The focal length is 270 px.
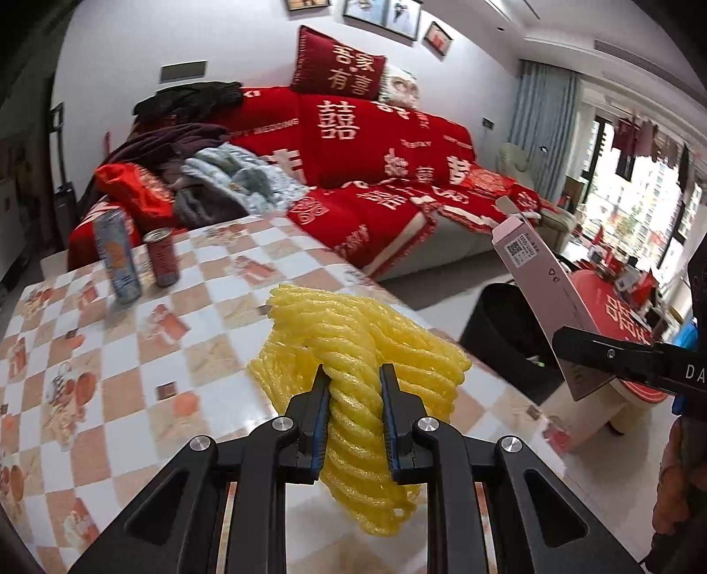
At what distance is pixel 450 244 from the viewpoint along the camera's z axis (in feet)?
4.307

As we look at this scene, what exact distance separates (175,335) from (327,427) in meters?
0.302

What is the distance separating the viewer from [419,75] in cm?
152.8

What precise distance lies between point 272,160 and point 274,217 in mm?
715

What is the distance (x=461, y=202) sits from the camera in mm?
1437

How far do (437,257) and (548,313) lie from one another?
4.136 ft

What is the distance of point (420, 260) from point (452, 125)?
1.411 metres

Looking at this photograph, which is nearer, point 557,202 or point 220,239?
point 220,239

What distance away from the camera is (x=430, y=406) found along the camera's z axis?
0.116 meters

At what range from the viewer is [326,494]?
18.4 centimetres

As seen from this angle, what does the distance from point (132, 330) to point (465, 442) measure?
0.408 m

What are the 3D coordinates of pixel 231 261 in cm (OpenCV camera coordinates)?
(-22.1, -7.2, 44.7)

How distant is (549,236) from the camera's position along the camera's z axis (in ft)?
6.258

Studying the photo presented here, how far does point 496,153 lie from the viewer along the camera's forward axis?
91.53 inches

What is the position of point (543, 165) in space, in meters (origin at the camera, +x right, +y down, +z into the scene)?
(2.203, -1.607, 2.336)

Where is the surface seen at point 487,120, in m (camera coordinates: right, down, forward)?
(1.410, -1.956, 2.198)

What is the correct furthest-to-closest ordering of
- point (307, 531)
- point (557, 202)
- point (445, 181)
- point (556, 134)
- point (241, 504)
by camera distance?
point (557, 202) → point (556, 134) → point (445, 181) → point (307, 531) → point (241, 504)

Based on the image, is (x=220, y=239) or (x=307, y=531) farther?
(x=220, y=239)

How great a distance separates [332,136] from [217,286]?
1212mm

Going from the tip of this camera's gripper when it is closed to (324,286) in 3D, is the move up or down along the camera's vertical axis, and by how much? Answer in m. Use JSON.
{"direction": "up", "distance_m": 0.058}

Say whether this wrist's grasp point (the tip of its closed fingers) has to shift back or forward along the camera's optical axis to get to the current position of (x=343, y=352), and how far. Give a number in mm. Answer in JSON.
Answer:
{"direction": "back", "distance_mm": 22}

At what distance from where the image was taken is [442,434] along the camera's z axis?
7.1 centimetres

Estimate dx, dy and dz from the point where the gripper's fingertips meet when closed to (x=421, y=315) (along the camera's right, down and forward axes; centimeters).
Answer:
(31.4, 2.8, 114.3)

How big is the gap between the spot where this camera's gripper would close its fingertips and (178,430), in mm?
206

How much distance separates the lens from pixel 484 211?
1.443m

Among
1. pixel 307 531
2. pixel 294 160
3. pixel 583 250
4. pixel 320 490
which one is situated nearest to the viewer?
pixel 307 531

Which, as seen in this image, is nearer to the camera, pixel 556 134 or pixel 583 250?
pixel 556 134
